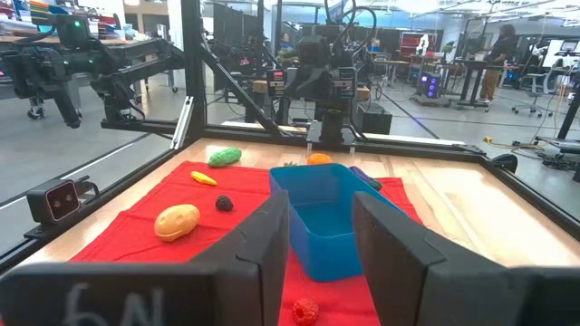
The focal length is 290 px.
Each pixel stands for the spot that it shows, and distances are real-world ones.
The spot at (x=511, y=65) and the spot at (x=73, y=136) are 578.1 centimeters apart.
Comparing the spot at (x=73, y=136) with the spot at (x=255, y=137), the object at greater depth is the spot at (x=73, y=136).
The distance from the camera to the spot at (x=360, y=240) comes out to 9.6 centimeters.
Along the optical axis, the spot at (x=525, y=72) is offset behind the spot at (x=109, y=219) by 386.8 centimeters.
